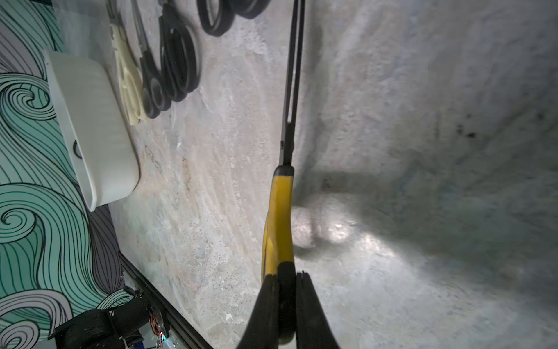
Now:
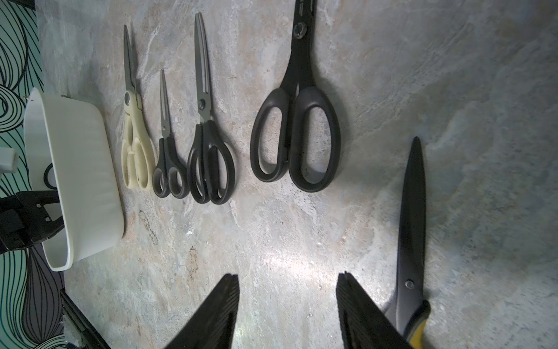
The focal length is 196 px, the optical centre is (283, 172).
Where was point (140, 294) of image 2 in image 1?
[160, 227]
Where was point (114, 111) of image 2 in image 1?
[112, 60]
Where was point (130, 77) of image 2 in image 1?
[111, 10]
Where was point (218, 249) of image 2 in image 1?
[200, 146]
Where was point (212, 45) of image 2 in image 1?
out of view
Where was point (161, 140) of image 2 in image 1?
[141, 59]
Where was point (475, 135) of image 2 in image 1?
out of view
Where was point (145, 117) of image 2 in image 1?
[130, 48]
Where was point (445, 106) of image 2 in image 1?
out of view
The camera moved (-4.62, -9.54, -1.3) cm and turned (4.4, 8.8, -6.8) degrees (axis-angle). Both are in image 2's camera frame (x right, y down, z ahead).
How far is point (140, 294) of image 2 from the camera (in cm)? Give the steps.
In image 1: (160, 227)
Lens distortion: small, but non-square pixels can throw off triangulation
Depth ≈ 30.7 cm
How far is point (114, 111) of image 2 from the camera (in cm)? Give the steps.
In image 1: (112, 60)
Lens distortion: small, but non-square pixels can throw off triangulation
Depth ≈ 30.1 cm
